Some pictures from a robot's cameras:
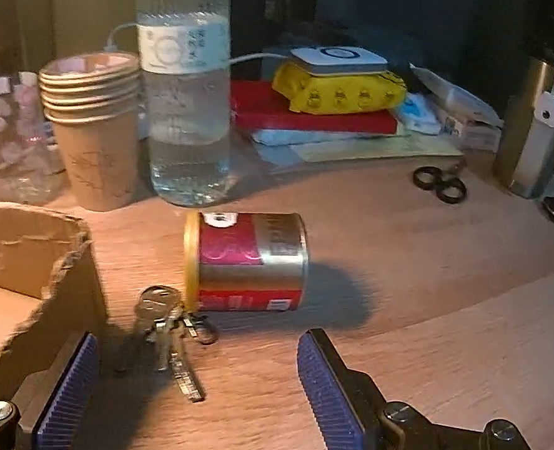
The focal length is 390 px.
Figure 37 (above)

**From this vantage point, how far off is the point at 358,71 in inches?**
Around 14.4 inches

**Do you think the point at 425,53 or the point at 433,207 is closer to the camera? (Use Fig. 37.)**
The point at 433,207

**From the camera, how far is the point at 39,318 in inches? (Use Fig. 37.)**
Around 4.6 inches

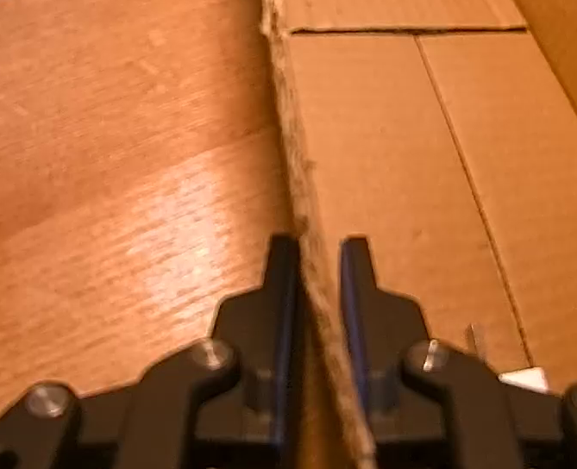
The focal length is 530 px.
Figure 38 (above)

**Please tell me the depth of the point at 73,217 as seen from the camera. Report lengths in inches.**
Around 5.4 inches

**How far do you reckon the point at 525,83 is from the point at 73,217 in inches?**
Around 6.3 inches

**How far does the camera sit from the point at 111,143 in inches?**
Around 5.9 inches

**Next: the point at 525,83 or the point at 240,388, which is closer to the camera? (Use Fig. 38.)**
The point at 240,388

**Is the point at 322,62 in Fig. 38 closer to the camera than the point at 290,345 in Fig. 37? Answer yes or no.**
Yes

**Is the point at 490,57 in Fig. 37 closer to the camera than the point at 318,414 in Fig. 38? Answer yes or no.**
No

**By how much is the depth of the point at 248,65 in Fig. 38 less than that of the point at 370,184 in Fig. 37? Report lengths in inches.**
7.1 inches

